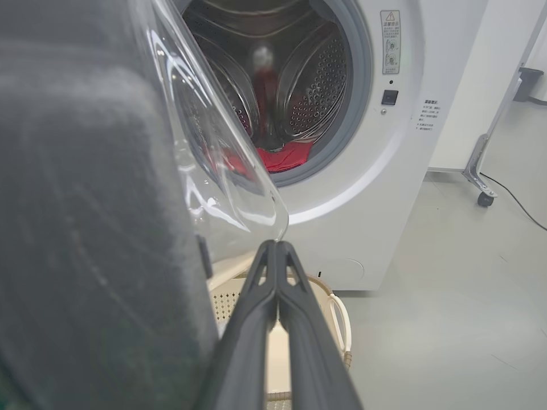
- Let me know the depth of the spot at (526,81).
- 227.4 centimetres.
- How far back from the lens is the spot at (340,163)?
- 46.7 centimetres.
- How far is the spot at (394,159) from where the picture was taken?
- 44.4 centimetres.
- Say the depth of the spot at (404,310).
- 63.6 centimetres.
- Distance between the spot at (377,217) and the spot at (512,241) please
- 66.4 centimetres.
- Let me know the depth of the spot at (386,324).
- 60.3 centimetres.
